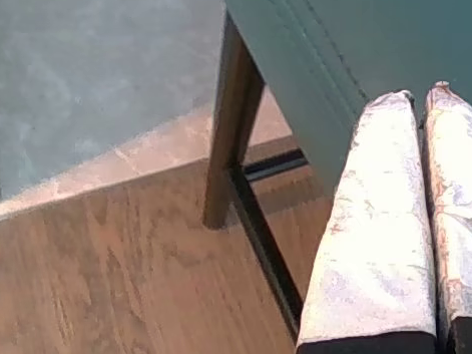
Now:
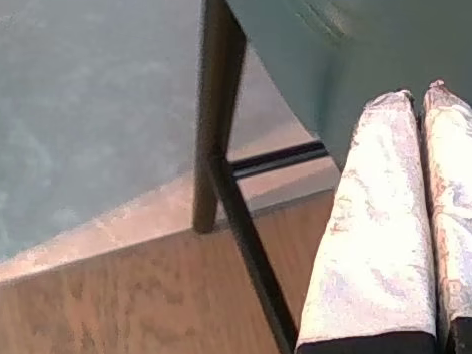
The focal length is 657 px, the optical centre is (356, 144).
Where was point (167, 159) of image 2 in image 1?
[183, 92]
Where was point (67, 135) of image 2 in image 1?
[84, 68]
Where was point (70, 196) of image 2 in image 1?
[90, 127]
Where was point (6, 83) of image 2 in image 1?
[21, 17]
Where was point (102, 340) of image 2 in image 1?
[127, 263]
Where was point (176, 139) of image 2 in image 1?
[191, 73]
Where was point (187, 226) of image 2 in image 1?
[205, 156]
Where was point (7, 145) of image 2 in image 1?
[26, 78]
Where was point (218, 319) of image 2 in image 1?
[237, 244]
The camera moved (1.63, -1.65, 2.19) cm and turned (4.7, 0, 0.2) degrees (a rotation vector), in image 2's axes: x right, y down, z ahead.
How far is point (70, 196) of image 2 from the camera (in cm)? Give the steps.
In image 1: (90, 127)
Lens distortion: small
With the camera's turn undone = (90, 127) rotated by (-4.7, 0, -0.2) degrees = (90, 182)
Disparity in x = 90 - 70 = 20 px
Pixels from centre = 90 - 356 = -266 px
Depth = (focal length * move right - pixels from centre * move ahead) / disparity = (657 * 1.63 - (-266) * 2.19) / 20 = (1070.91 - (-582.54)) / 20 = 1653.45 / 20 = 82.7 cm
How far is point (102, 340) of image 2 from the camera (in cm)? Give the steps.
In image 1: (127, 263)
Lens distortion: small
With the camera's turn undone = (127, 263) rotated by (-4.7, 0, -0.2) degrees = (123, 320)
Disparity in x = 123 - 102 = 21 px
Pixels from centre = 123 - 356 = -233 px
Depth = (focal length * move right - pixels from centre * move ahead) / disparity = (657 * 1.63 - (-233) * 2.19) / 21 = (1070.91 - (-510.27)) / 21 = 1581.18 / 21 = 75.3 cm
